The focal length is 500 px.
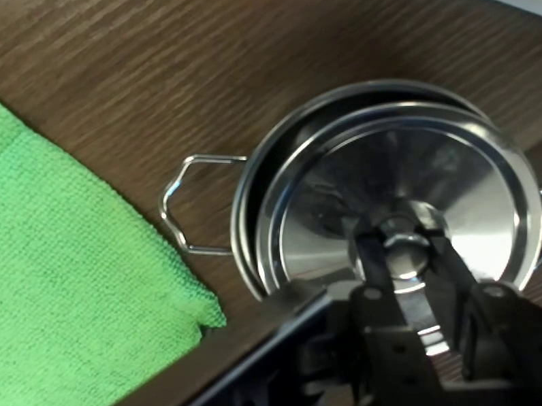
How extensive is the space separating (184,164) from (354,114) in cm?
6.8

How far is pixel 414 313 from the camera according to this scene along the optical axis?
6.68 inches

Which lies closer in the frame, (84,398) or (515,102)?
(515,102)

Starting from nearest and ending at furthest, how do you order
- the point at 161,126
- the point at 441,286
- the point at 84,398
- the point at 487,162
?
1. the point at 441,286
2. the point at 487,162
3. the point at 161,126
4. the point at 84,398

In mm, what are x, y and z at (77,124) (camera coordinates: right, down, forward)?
(-67, -27, 185)

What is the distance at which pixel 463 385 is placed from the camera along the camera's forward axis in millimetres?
92

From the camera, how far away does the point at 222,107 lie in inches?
7.18

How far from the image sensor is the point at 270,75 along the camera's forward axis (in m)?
0.18

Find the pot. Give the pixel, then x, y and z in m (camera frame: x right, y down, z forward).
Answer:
(241, 212), at (-0.010, 0.003, 0.179)

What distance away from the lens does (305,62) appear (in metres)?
0.18

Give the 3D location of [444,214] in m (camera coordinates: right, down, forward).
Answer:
(0.060, 0.004, 0.167)

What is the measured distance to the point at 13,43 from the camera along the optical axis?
174 mm

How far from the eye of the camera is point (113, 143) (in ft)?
0.62

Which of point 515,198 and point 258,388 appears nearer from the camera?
point 258,388

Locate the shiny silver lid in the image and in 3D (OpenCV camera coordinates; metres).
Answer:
(394, 167), at (0.041, -0.012, 0.163)

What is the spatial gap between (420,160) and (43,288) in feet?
0.51

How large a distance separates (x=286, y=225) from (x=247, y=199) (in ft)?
0.05

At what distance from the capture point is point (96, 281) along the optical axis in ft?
0.68
